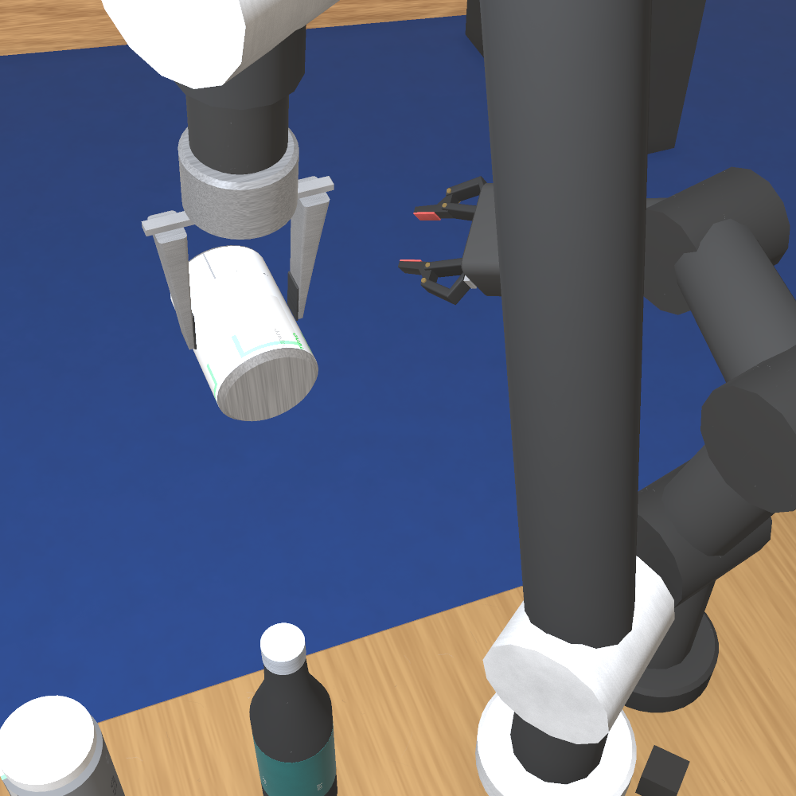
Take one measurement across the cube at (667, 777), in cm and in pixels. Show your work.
True span ≈ 3.0 cm
Endpoints: (644, 768), (681, 783)
Span in the image = √((681 − 644)² + (783 − 768)²) = 40 px
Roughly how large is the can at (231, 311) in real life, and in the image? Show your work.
True span ≈ 12.6 cm
Endpoints: (202, 253), (282, 413)
Span in the image = √((282 − 202)² + (413 − 253)²) = 179 px
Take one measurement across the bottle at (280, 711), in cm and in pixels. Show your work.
True span ≈ 5.9 cm
Endpoints: (249, 713), (331, 708)
Span in the image = √((331 − 249)² + (713 − 708)²) = 82 px
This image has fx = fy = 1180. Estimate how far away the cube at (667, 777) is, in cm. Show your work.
Distance from the camera = focal length × true span ÷ span in the image = 1180 × 3.0 ÷ 40 = 88.5 cm
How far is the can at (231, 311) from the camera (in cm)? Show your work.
Distance from the camera = focal length × true span ÷ span in the image = 1180 × 12.6 ÷ 179 = 83.1 cm
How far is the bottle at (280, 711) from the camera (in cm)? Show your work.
Distance from the camera = focal length × true span ÷ span in the image = 1180 × 5.9 ÷ 82 = 84.9 cm
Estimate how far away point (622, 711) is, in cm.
97.9
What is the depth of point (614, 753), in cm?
95.1
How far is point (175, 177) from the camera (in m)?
2.719
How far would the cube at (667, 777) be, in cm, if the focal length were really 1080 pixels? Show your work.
Distance from the camera = focal length × true span ÷ span in the image = 1080 × 3.0 ÷ 40 = 81.0 cm
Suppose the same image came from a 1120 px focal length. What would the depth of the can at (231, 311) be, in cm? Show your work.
Distance from the camera = focal length × true span ÷ span in the image = 1120 × 12.6 ÷ 179 = 78.8 cm
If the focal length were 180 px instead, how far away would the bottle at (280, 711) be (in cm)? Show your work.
Distance from the camera = focal length × true span ÷ span in the image = 180 × 5.9 ÷ 82 = 13.0 cm
